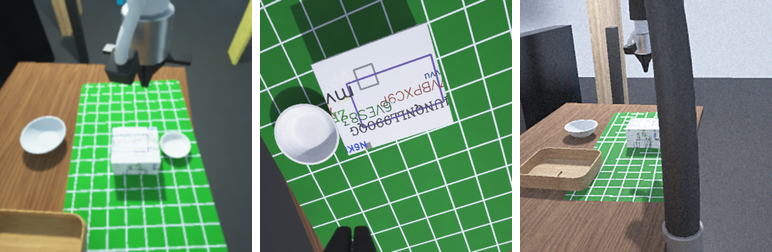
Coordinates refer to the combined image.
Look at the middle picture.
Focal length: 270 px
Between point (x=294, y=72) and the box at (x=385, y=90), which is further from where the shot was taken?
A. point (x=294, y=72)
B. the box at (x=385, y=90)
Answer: A. point (x=294, y=72)
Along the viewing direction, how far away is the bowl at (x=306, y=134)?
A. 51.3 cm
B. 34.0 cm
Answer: B. 34.0 cm
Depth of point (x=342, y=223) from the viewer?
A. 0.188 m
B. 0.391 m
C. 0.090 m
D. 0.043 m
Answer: B. 0.391 m
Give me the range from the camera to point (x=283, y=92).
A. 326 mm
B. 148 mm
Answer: A. 326 mm
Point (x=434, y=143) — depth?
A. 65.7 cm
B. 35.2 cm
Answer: B. 35.2 cm
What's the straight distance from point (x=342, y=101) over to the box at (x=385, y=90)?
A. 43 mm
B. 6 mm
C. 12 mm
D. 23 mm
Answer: A. 43 mm
